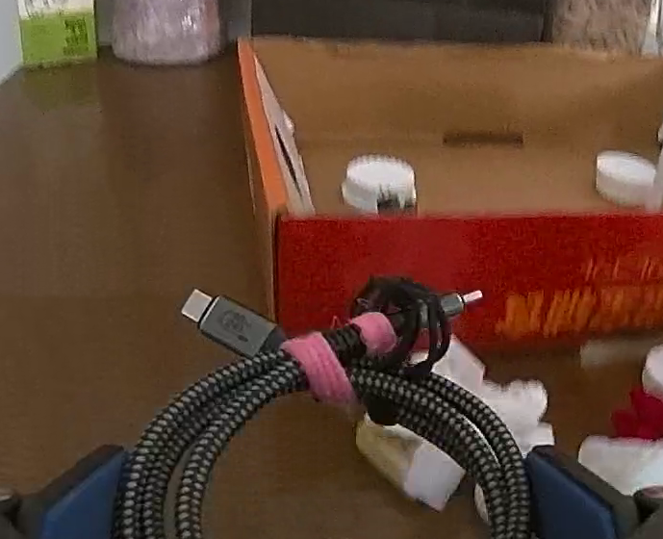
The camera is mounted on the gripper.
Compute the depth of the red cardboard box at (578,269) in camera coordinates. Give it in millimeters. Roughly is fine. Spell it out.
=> two hundred sixty-eight millimetres
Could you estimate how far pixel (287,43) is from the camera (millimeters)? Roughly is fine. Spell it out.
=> four hundred twenty-seven millimetres
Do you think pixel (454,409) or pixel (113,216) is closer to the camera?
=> pixel (454,409)
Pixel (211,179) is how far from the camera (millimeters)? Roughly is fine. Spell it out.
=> four hundred twenty-three millimetres
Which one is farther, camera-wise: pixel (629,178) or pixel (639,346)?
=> pixel (629,178)
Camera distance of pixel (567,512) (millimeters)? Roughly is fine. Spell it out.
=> one hundred fifteen millimetres
